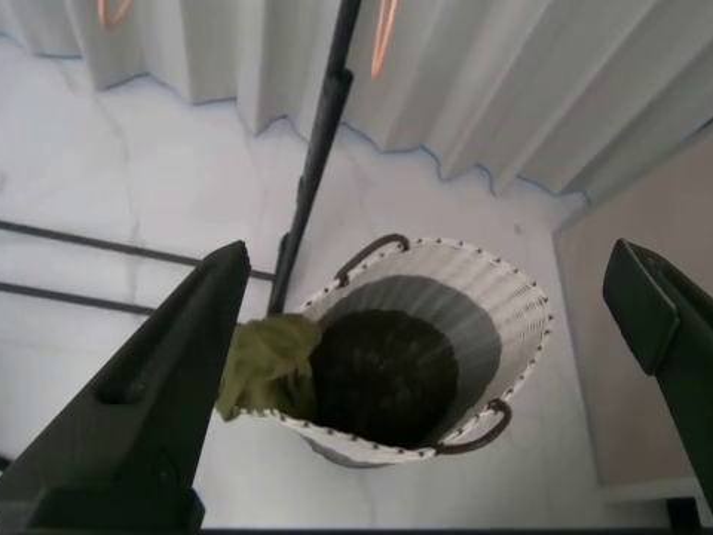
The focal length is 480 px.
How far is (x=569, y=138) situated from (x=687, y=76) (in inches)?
12.97

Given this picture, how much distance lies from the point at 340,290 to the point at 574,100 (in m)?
0.875

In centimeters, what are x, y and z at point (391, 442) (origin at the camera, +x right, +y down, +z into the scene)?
(8.0, 39.1, 106.7)

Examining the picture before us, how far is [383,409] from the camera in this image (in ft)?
3.688

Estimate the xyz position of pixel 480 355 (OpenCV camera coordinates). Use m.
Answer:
(0.266, 0.189, 1.007)

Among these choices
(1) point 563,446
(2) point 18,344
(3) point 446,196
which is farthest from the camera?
(3) point 446,196

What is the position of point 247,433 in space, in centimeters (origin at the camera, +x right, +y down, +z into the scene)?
(-23.6, 36.1, 106.1)

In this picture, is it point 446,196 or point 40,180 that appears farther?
point 446,196

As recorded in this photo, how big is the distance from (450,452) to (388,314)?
1.453 ft

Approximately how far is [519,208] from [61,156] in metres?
1.320

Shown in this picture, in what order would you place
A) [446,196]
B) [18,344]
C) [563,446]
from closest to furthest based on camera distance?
[18,344]
[563,446]
[446,196]

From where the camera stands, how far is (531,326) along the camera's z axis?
88.6 centimetres

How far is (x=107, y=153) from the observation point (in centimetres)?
127.5

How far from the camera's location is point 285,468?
1048mm

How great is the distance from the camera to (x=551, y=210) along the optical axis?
1600 mm

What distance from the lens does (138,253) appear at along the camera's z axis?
1.170 m

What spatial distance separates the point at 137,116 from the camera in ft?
4.416

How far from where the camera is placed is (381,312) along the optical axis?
3.537 ft

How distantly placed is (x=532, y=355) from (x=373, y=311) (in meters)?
0.375

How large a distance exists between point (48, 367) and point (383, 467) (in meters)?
0.745

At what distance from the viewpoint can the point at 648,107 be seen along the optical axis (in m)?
1.268

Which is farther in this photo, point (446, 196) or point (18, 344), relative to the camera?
point (446, 196)
